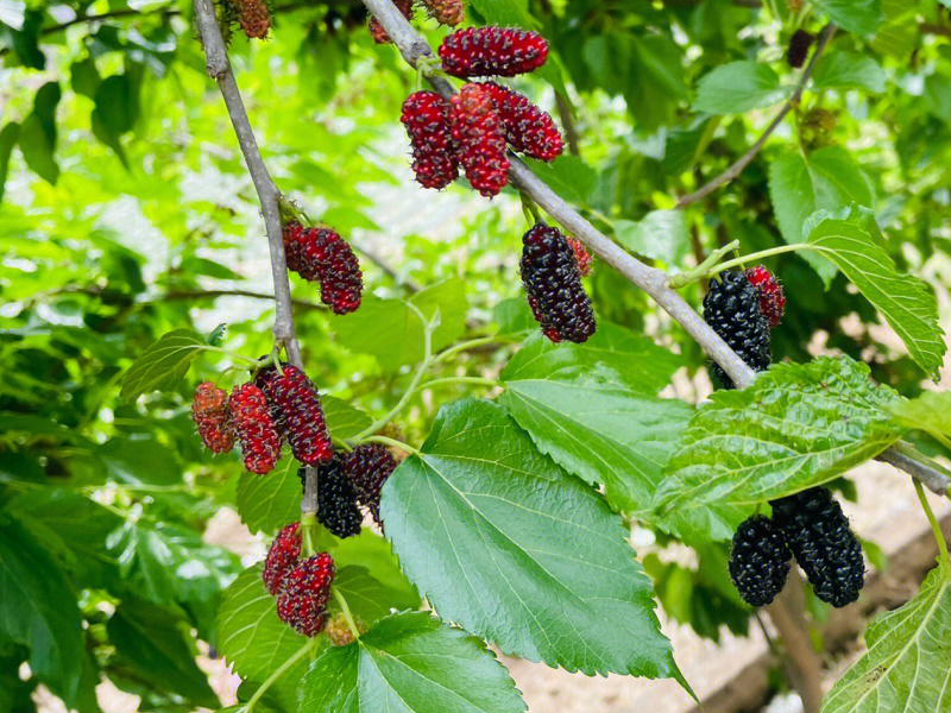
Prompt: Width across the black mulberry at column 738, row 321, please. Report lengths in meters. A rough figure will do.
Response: Probably around 0.01 meters.

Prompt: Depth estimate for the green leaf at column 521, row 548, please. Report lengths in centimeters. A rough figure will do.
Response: Depth: 29 centimeters.

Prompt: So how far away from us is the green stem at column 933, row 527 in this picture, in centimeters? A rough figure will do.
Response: Estimated at 27 centimeters.

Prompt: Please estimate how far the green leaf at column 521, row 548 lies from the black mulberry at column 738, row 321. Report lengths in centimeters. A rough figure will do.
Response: Roughly 7 centimeters.

